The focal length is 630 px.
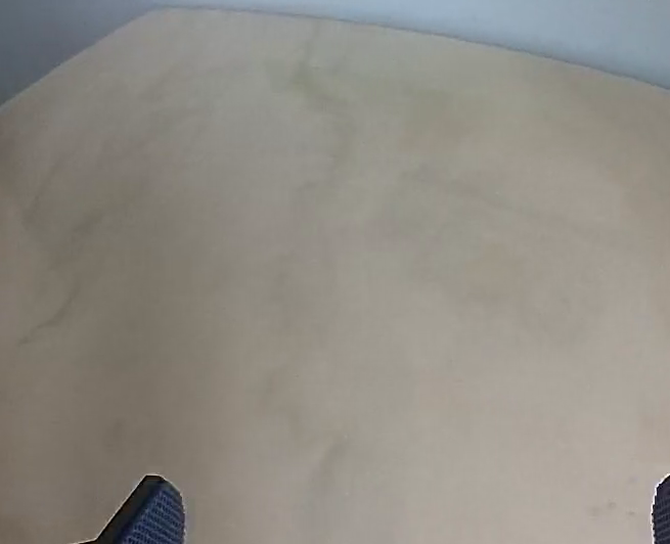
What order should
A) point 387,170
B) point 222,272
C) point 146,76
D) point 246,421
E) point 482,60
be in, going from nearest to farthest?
point 246,421
point 222,272
point 387,170
point 482,60
point 146,76

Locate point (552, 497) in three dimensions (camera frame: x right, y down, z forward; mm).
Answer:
(84, 88, 225)

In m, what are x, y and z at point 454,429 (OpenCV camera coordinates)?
(0.050, 0.067, 0.258)

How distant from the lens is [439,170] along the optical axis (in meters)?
0.393

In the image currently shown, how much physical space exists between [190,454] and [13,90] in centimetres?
155.3

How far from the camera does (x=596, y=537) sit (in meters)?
0.208

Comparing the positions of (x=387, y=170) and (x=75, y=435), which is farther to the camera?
(x=387, y=170)

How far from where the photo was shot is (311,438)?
0.270 metres

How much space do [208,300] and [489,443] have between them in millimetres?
177

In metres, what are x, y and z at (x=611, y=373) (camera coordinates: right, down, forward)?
(0.123, 0.045, 0.260)

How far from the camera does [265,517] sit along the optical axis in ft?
0.807

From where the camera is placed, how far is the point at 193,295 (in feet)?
1.162

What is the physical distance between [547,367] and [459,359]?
0.041 m

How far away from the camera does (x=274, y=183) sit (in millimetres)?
419

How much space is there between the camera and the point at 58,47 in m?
1.161

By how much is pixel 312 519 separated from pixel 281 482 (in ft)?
0.077

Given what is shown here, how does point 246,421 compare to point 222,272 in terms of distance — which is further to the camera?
point 222,272

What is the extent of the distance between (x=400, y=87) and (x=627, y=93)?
0.584 feet

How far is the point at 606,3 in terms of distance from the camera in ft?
1.505

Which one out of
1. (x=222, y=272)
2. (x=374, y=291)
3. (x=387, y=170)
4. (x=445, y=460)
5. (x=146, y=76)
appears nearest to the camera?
(x=445, y=460)

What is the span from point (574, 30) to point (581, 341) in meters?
0.342

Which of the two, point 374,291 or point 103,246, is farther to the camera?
point 103,246

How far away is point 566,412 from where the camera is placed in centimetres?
25.1
